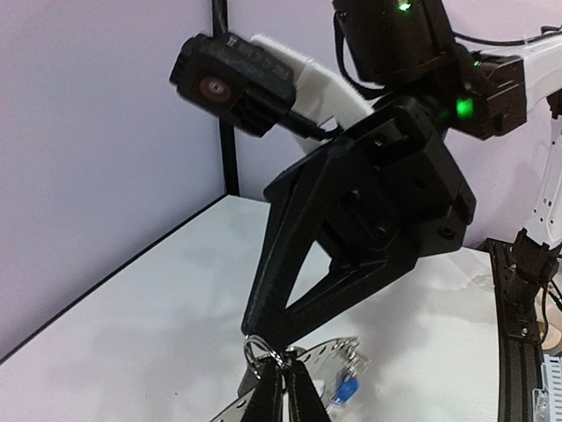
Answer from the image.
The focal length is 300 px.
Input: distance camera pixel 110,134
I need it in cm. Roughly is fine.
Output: Relative to the camera, pixel 110,134 sits at a depth of 52 centimeters.
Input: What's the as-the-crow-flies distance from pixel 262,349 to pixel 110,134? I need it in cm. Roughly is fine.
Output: Pixel 262,349 and pixel 110,134 sit about 56 centimeters from each other.
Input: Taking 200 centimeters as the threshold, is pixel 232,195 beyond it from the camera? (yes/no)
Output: No.
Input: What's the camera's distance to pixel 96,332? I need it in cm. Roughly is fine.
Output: The estimated depth of pixel 96,332 from the camera is 42 centimeters.
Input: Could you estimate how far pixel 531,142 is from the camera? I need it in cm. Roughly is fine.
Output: Pixel 531,142 appears at a camera distance of 47 centimeters.
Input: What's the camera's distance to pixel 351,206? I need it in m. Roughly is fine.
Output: In camera coordinates, pixel 351,206 has a depth of 0.13 meters.
